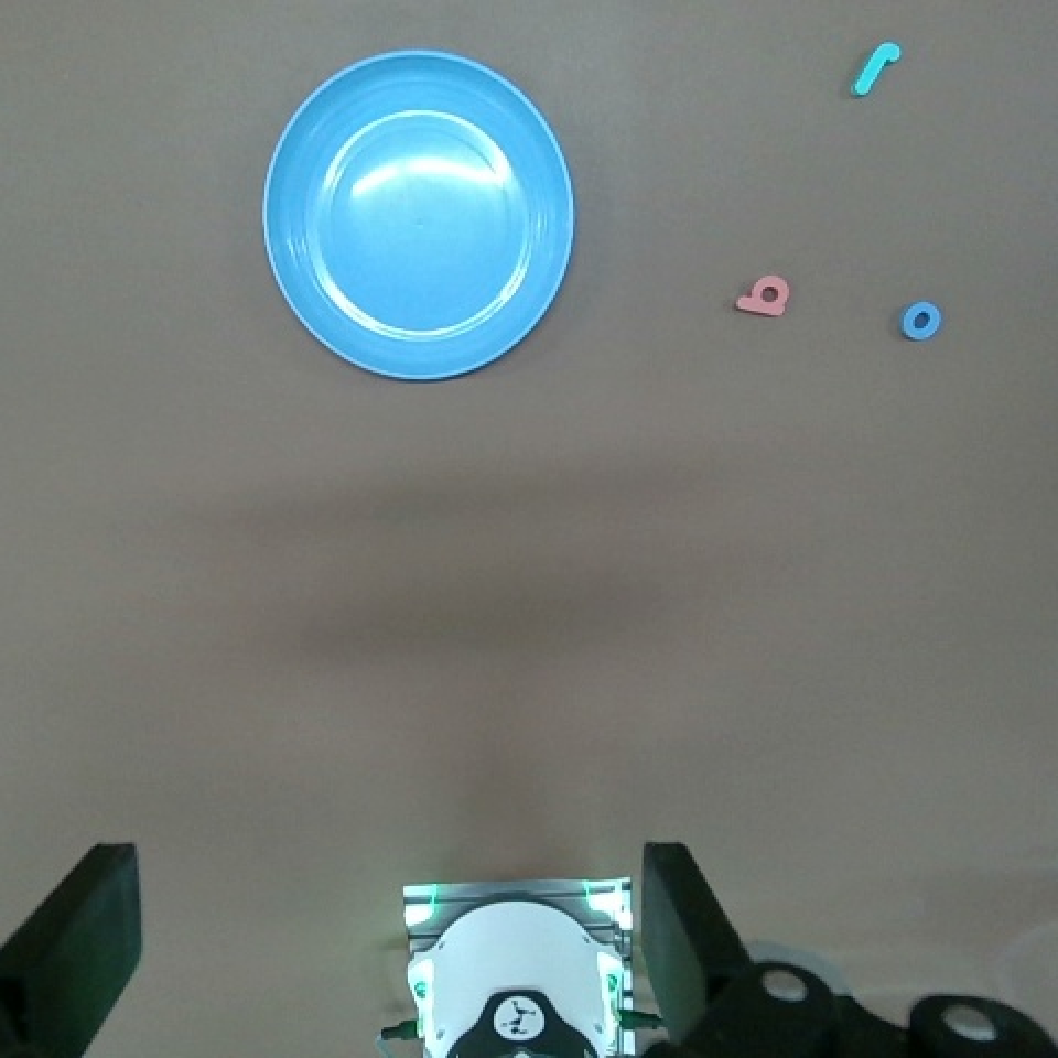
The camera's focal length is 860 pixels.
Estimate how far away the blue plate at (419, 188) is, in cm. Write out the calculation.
Physical size ≈ 19.7 cm
Edge pixels: (305, 101), (531, 327)
Size in pixels = √((531 - 305)² + (327 - 101)²) = 320 px
Depth = focal length × physical size / size in pixels = 860 × 19.7 / 320 = 52.9 cm
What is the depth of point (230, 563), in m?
0.635
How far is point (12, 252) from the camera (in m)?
0.570
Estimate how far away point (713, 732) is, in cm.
67.5
